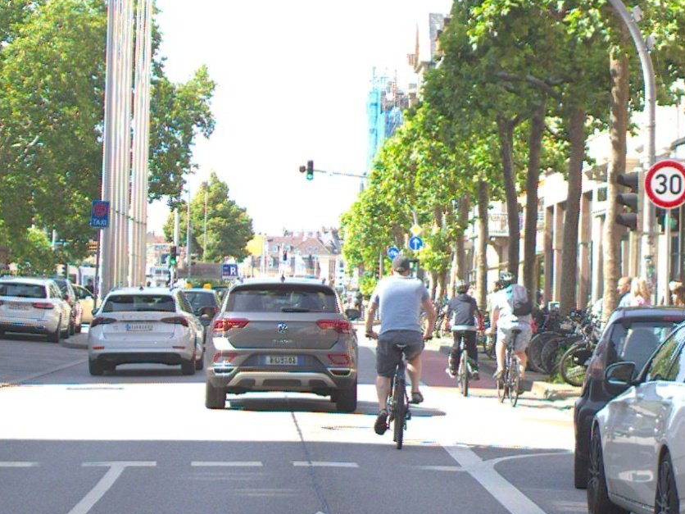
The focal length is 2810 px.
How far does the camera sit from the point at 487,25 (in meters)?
52.4

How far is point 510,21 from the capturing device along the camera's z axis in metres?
42.5

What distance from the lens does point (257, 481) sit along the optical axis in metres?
21.2

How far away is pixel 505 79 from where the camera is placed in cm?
5604

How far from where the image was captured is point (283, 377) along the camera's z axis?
104 ft

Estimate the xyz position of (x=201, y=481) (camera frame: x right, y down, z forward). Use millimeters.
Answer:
(-1058, 1684, 21137)

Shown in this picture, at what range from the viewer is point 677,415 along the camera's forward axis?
1616cm

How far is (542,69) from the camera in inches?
2029

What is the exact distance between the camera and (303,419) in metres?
30.0

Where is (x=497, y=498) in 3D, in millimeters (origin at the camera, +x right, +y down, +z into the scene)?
(1120, 1729, 20195)

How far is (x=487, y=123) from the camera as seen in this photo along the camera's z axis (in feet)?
209
